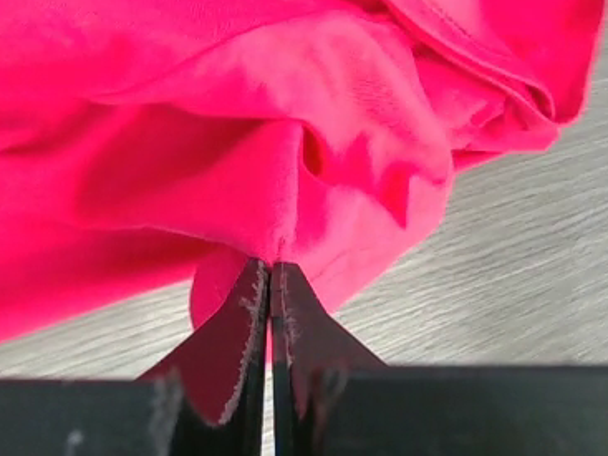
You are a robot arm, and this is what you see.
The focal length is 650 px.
The straight-line distance between the gripper tips and the red cloth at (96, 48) is 86 mm.
